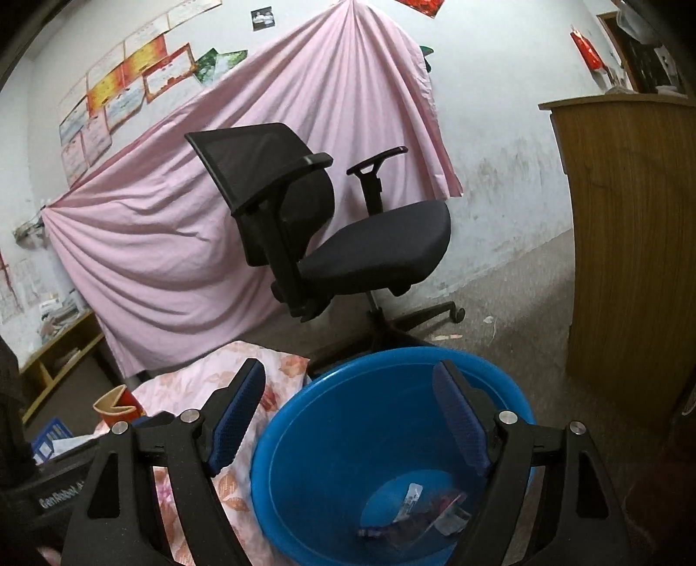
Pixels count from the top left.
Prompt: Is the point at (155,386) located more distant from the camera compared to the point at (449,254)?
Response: No.

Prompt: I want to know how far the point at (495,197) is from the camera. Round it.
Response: Roughly 111 centimetres.

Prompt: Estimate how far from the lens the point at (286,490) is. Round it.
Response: Roughly 21 centimetres.

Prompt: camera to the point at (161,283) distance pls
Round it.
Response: Roughly 95 centimetres.

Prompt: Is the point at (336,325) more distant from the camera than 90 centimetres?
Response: Yes.

